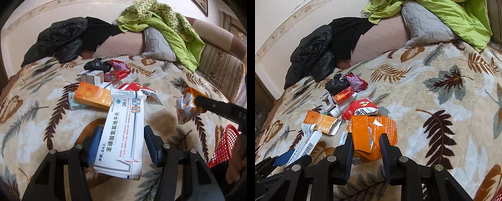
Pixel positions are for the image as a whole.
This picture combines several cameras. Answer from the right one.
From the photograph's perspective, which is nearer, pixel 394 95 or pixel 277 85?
pixel 394 95

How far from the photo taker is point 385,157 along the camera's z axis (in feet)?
0.273

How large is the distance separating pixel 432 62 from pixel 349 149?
1.324 feet

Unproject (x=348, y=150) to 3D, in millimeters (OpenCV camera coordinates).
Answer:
(-23, 40, 87)

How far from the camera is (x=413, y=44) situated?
52.3 centimetres

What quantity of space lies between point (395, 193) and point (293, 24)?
3.883 ft

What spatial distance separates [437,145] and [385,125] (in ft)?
0.347

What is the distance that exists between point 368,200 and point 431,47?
1.928 feet

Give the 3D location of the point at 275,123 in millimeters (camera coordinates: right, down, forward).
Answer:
(-502, 110, 411)

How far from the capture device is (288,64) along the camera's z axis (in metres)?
0.839

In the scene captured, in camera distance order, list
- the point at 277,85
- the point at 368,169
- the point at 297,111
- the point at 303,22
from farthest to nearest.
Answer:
the point at 277,85
the point at 303,22
the point at 297,111
the point at 368,169

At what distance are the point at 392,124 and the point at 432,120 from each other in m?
0.110

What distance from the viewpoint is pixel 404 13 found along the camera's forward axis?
53.4cm

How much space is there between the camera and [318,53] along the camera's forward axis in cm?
57.9

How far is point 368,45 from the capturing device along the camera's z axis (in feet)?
2.045

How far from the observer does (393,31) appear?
59.6 cm

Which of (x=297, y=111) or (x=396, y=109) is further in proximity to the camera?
(x=297, y=111)

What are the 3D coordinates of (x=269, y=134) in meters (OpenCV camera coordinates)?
(-0.516, 0.160, 0.370)

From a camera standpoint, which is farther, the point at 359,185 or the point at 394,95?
the point at 394,95

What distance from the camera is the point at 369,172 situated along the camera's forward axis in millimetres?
172

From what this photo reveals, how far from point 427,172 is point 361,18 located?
2.843ft

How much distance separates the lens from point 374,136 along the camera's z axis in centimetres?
12.3

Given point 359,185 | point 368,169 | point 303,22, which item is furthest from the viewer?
point 303,22
